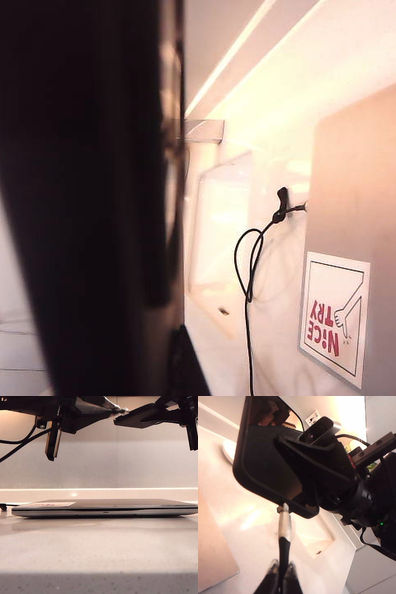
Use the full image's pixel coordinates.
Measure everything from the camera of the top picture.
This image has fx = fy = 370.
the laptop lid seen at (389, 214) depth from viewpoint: 27 cm.
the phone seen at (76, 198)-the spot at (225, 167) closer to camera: The phone seen at (76, 198).
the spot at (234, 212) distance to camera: 67 cm.
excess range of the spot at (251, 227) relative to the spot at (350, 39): 20 cm.
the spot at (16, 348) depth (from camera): 113 cm.
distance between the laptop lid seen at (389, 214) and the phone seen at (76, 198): 26 cm.
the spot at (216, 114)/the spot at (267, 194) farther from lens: The spot at (216, 114).
